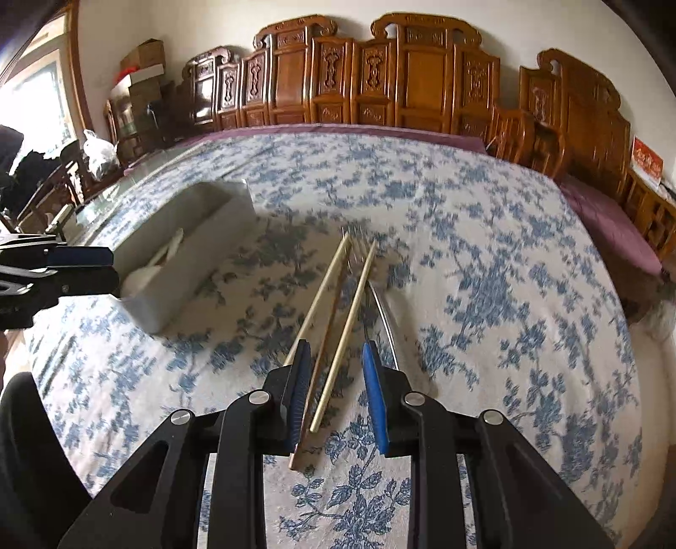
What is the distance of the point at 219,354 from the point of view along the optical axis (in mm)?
196

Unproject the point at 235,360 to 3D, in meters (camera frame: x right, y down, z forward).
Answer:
(-0.081, 0.060, 0.192)

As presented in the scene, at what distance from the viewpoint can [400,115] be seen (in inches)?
39.20

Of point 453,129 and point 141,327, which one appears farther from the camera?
point 453,129

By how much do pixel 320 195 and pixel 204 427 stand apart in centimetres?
34.1

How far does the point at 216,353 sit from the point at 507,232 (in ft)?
1.181

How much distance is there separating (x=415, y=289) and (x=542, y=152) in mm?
802

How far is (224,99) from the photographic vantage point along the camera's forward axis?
4.057ft

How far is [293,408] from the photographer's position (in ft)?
0.252

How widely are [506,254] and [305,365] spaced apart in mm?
272

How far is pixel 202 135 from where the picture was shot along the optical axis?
1390mm

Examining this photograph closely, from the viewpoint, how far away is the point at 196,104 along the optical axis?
1.323 meters

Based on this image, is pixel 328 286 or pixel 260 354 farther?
pixel 328 286

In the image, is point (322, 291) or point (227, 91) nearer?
point (322, 291)

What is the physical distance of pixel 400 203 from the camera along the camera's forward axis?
33.5cm

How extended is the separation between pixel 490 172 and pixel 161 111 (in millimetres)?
2007

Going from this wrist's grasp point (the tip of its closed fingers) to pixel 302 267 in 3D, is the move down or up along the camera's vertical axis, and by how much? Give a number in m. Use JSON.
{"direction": "up", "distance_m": 0.054}

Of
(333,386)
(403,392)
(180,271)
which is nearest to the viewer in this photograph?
(403,392)

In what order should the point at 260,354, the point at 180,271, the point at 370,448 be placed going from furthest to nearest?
the point at 180,271 → the point at 260,354 → the point at 370,448

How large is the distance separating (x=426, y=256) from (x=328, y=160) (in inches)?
12.06

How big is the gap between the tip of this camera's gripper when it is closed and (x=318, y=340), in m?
0.074

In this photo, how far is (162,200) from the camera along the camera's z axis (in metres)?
0.424

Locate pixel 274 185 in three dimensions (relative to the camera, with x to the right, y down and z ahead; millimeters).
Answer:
(-101, -163, 396)

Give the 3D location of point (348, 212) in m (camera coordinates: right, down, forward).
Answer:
(0.016, -0.092, 0.323)

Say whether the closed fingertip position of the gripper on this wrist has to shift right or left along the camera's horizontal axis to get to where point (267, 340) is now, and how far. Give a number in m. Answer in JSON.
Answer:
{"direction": "left", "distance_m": 0.057}

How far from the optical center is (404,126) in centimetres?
102.3

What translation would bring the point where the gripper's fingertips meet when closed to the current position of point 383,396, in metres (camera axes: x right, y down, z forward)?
(0.015, 0.002, -0.046)
